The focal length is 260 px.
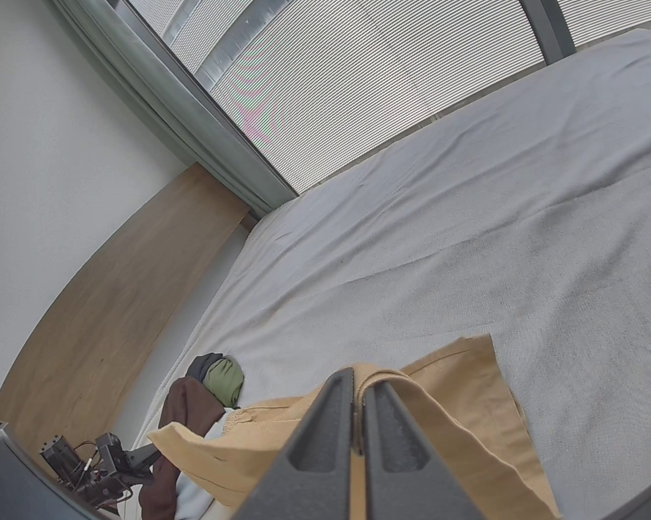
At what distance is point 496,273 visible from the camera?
0.974 feet

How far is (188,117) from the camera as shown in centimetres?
102.2

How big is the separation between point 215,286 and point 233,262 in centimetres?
16.4

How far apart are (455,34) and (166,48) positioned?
4.476 ft

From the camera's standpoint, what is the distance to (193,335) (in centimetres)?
91.0

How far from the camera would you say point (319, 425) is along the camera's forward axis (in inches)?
2.64

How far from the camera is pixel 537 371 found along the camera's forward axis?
194 millimetres

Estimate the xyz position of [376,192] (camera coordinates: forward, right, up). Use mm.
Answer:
(710, 143, 193)

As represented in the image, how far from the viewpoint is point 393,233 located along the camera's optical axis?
51.8cm

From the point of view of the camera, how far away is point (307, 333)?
19.61 inches

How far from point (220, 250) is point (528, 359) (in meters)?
1.27

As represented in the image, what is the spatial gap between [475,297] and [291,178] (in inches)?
46.70

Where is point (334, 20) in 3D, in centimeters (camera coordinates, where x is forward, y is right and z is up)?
(74.4, 1.1, 91.4)

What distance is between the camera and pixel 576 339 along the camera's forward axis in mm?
179

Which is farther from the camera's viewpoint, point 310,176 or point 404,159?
point 310,176

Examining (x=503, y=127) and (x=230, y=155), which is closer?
(x=503, y=127)

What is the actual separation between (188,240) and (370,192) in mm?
851

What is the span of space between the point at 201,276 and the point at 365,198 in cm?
80.3

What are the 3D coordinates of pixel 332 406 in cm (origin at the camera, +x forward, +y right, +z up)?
(7.4, 0.1, -4.5)

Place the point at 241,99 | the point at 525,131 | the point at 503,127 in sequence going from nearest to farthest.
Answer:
the point at 525,131 → the point at 503,127 → the point at 241,99

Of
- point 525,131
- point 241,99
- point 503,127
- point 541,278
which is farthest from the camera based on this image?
point 241,99

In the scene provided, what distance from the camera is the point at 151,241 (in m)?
0.98
